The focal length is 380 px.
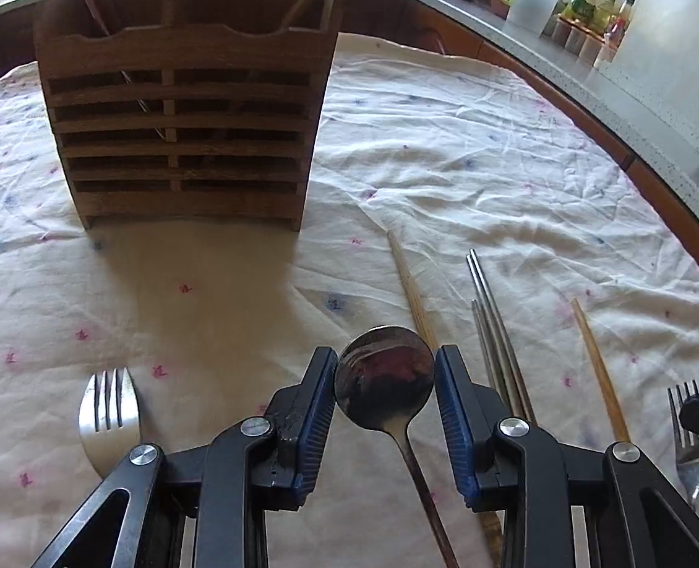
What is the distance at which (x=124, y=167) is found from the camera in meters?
0.169

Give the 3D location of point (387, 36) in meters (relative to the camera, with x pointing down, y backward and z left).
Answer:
(-0.797, -1.043, -0.108)

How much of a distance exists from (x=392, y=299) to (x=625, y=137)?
0.497m

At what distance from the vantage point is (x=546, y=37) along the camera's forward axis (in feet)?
2.752

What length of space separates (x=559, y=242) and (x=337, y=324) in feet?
0.636

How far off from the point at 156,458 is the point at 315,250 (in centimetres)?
15.7

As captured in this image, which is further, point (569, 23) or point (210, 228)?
point (569, 23)

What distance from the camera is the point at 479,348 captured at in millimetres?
192

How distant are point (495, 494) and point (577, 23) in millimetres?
1257

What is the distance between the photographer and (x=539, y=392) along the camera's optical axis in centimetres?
18.0

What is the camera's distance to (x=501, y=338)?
7.84 inches

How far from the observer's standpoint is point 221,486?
0.213 ft

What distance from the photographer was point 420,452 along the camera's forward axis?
153mm

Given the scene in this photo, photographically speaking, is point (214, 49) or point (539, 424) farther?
point (539, 424)

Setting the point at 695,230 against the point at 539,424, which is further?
the point at 695,230

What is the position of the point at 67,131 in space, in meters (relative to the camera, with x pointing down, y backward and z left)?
(-0.073, -0.143, 0.146)

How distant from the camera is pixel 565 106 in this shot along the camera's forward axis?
528 mm
